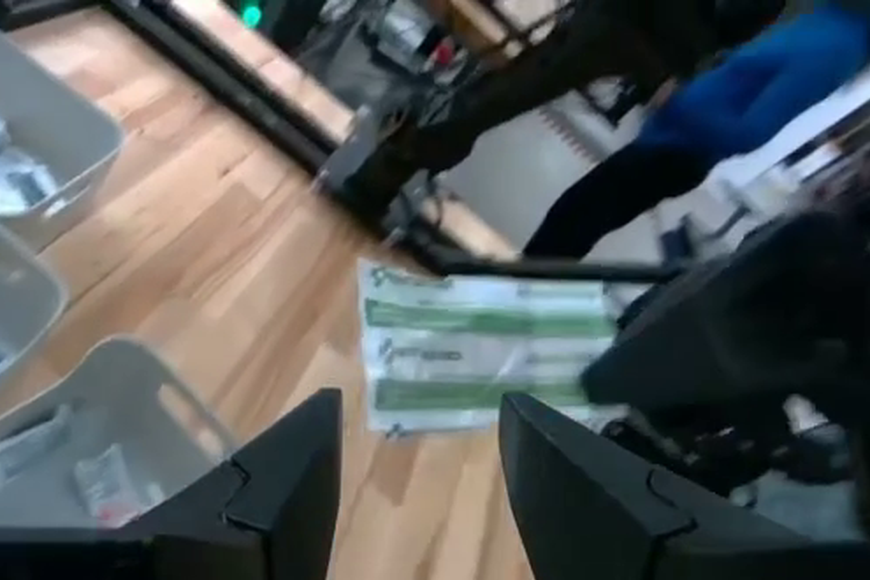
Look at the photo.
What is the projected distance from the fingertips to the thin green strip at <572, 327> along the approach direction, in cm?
6.8

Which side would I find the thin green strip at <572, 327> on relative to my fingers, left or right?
right

